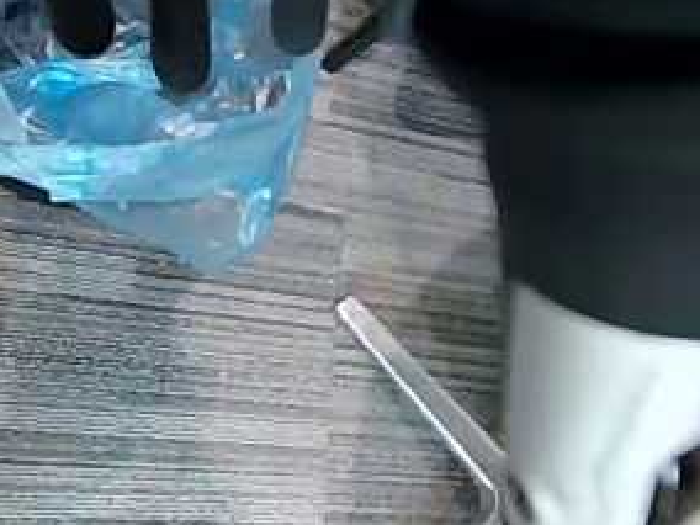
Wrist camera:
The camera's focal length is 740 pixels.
- How far off is the surface at [555, 447] from whoever took this picture?
- About 87 mm from the camera.
- Is the camera closer to the surface at [435, 368] than to the surface at [632, 208]? Reply YES or NO.
- NO.
- Tell me if the surface at [3, 230] is farther away than the surface at [412, 513]. Reply YES or NO.
- NO.
